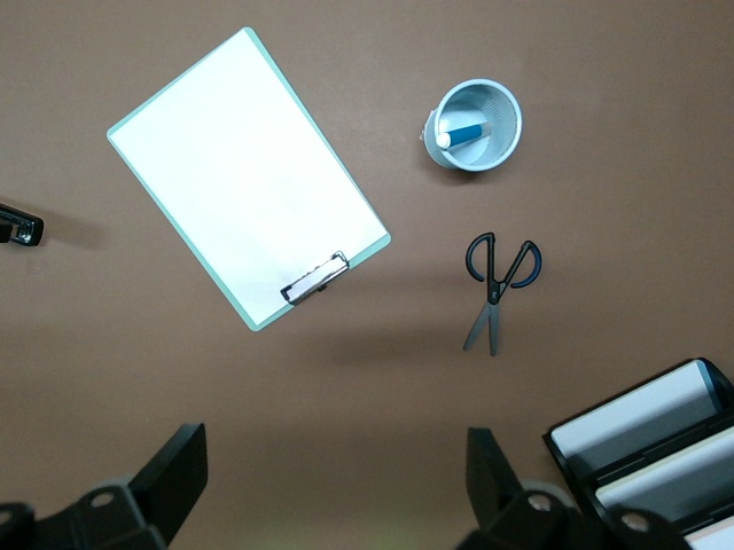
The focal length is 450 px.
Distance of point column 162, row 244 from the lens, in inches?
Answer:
22.4
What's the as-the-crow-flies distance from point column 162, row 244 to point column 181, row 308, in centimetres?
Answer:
8.7
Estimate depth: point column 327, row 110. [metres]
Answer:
0.540
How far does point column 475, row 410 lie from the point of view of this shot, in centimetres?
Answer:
61.0
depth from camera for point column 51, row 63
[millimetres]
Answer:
530
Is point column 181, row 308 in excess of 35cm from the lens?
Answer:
Yes
